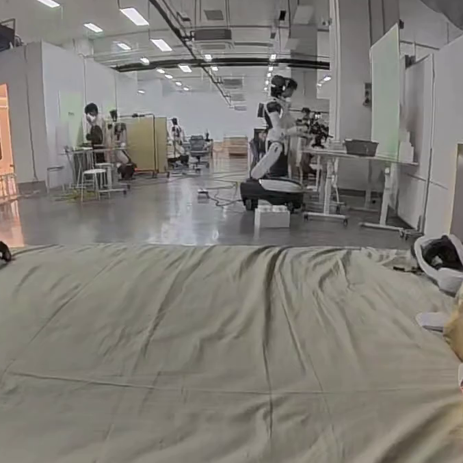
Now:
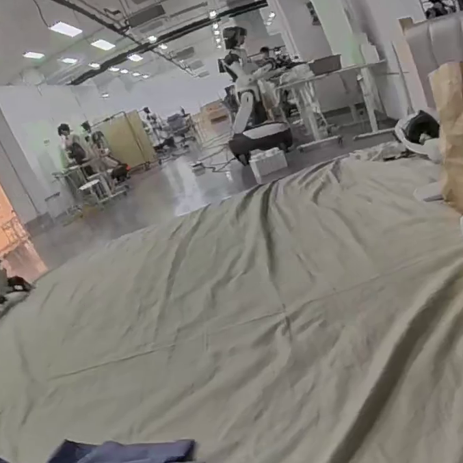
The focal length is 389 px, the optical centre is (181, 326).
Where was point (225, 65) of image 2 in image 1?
[265, 111]
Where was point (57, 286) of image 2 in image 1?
[39, 269]
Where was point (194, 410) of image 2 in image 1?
out of view
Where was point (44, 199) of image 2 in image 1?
[46, 167]
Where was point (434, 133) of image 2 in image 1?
[451, 264]
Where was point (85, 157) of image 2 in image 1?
[101, 144]
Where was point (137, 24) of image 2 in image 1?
[201, 39]
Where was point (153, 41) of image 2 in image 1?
[208, 60]
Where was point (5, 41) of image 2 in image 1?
[74, 4]
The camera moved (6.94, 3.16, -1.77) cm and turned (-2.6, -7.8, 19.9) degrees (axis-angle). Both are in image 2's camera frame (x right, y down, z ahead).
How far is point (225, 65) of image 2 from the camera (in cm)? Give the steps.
In image 1: (265, 111)
Lens distortion: too large to triangulate
Estimated depth ≈ 364.8 cm
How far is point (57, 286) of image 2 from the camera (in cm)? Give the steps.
In image 1: (39, 269)
Lens distortion: too large to triangulate
Estimated depth ≈ 111.7 cm
